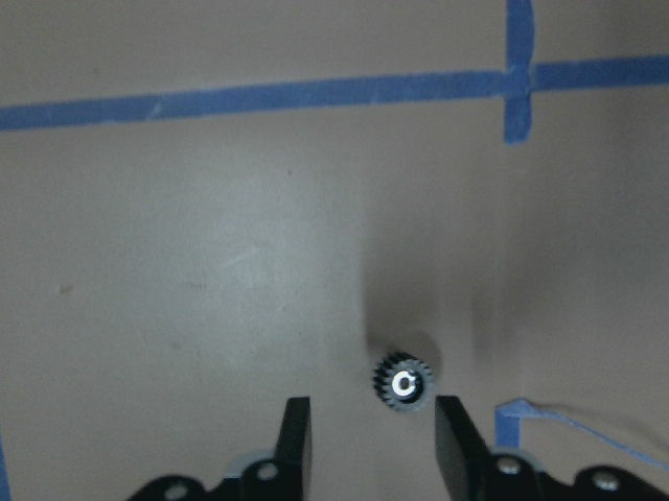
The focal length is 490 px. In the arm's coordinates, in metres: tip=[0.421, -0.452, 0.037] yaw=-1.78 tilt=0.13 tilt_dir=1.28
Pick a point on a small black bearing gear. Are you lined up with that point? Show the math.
Small black bearing gear: at (402, 378)
Where the gripper would land: (378, 381)
Error right in the picture ≈ 0.010 m
Error up in the picture ≈ 0.002 m
Picture right, in the arm's axes = (cos(yaw), sin(yaw)) = (cos(-1.78), sin(-1.78)) = (-0.208, -0.978)
Picture up, in the arm's axes = (-sin(yaw), cos(yaw)) = (0.978, -0.208)
Move = error right × picture right + error up × picture up = 0.010 × (-0.208, -0.978) + 0.002 × (0.978, -0.208) = (0.000, -0.010) m
Target = tip + move = (0.421, -0.452) + (0.000, -0.010) = (0.421, -0.462) m
Length of the move = √(0.000² + (-0.010)²) = 0.010 m
Lined up (within 0.02 m)? 0.010 < 0.02, so yes
